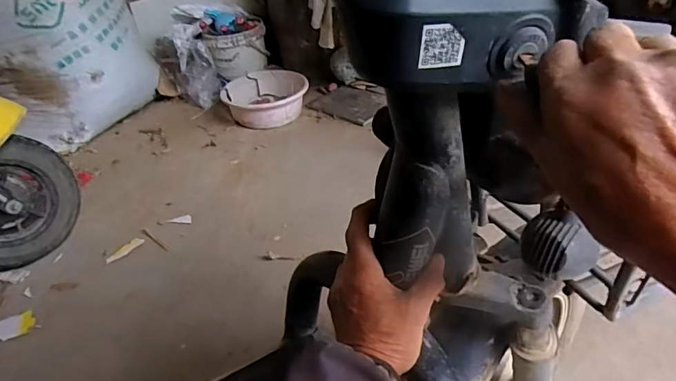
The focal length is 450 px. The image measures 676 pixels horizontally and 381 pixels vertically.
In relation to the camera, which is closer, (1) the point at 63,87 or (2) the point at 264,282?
(2) the point at 264,282

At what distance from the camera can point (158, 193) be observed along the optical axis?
4.542 feet

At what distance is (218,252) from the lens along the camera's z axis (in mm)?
1175

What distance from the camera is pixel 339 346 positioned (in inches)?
13.26

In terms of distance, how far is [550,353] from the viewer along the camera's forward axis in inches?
18.69

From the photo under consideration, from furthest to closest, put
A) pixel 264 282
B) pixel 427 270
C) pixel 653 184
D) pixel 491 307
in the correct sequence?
pixel 264 282 > pixel 491 307 > pixel 427 270 > pixel 653 184

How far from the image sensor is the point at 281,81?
1804 millimetres

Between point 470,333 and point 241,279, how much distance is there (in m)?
0.689

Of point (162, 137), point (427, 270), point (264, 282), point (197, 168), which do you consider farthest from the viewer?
point (162, 137)

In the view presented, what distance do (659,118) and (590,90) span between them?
0.027 m

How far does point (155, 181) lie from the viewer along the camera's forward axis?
4.681 feet

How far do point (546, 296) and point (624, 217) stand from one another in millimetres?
270

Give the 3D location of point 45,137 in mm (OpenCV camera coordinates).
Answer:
(-978, -179, 1521)

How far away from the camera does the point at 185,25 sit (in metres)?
1.677

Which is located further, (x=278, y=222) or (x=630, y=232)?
(x=278, y=222)

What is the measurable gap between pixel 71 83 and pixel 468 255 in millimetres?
1502

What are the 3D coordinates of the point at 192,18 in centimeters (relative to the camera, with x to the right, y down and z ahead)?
(-54.3, -64.1, 169.9)

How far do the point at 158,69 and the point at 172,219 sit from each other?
2.567ft

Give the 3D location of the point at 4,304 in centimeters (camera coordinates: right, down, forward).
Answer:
(-79.5, 27.0, 108.3)

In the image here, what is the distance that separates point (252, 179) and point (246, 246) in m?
0.290

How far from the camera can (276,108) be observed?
1.582m

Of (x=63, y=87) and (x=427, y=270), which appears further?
(x=63, y=87)

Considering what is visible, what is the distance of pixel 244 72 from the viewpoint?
72.45 inches
